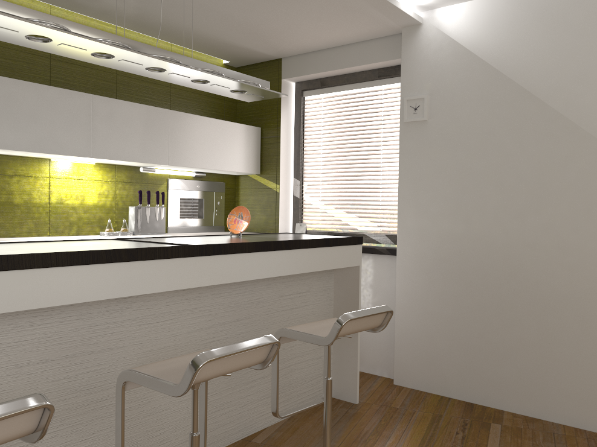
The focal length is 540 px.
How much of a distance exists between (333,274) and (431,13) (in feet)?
6.52

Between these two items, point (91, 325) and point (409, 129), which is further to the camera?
point (409, 129)

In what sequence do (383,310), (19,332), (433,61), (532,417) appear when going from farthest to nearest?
1. (433,61)
2. (532,417)
3. (383,310)
4. (19,332)

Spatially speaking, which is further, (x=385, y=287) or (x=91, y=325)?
(x=385, y=287)

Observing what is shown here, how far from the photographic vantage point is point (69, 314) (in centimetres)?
219

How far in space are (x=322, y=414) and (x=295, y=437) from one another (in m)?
0.40

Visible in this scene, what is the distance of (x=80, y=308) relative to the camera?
2.23m

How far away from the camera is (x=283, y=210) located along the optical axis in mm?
4915

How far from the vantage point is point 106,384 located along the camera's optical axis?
7.67ft

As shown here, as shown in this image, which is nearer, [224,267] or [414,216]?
[224,267]

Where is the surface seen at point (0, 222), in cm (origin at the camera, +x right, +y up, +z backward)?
(-195, 0, -350)

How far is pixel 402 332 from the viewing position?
13.1ft

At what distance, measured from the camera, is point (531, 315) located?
3428mm

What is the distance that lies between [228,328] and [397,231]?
5.42ft

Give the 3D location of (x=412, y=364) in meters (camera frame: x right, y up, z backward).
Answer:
(0.84, -1.04, -3.94)

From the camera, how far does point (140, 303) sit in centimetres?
246

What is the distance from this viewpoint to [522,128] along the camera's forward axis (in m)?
3.45

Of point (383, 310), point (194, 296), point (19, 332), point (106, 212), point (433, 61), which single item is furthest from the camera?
point (106, 212)

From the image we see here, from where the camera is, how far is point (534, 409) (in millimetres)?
3421

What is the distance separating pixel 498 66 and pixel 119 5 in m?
2.58

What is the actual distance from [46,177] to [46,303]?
2.11m

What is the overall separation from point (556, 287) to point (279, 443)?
76.3 inches

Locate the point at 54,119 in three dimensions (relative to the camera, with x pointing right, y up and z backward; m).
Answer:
(-1.56, 0.66, -3.43)
